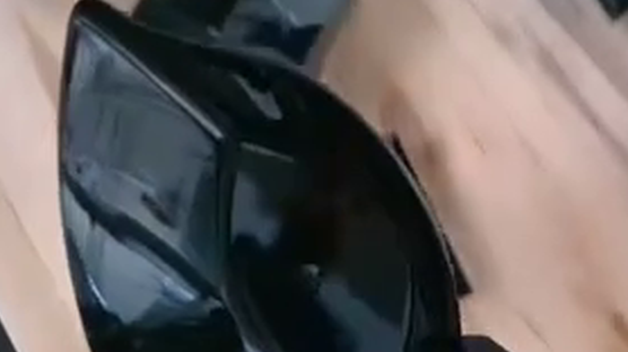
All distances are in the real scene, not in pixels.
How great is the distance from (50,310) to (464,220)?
0.771 ft

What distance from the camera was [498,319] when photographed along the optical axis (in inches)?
9.70

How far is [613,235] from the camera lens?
225 mm

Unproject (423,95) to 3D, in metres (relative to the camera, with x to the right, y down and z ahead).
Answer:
(0.040, -0.029, 0.267)

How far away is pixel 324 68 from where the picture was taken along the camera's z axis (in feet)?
0.963

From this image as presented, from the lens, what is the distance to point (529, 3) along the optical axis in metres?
0.245

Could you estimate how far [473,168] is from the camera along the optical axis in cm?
25.5

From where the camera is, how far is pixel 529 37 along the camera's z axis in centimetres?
24.4

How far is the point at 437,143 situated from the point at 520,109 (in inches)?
1.30

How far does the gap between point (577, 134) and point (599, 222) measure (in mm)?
30

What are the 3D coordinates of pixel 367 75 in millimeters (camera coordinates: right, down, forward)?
(21, -37, 281)

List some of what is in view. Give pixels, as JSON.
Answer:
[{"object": "wavy black dish", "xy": [249, 260]}]

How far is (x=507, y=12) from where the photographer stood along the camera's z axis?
0.249 meters

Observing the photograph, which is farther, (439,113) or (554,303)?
(439,113)

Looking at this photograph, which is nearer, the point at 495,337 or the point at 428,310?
the point at 428,310

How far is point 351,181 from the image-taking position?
0.117 metres

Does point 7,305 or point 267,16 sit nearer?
point 267,16
